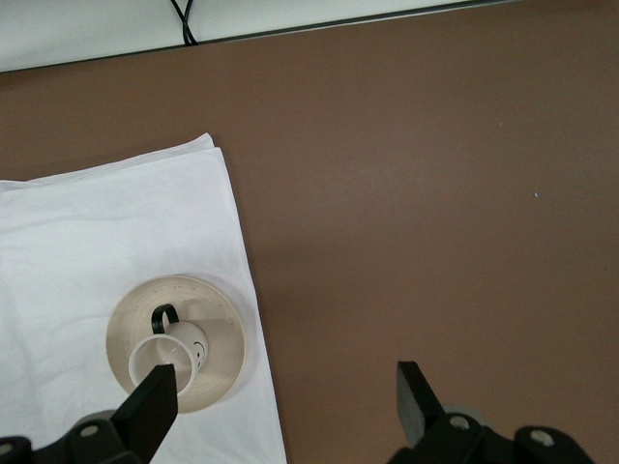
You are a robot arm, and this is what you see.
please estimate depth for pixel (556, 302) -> 60.4 cm
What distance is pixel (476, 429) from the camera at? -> 10.1 cm
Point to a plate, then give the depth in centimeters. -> (220, 325), 61.3 cm
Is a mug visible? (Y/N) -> Y
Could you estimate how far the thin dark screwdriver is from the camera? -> I don't see a thin dark screwdriver.
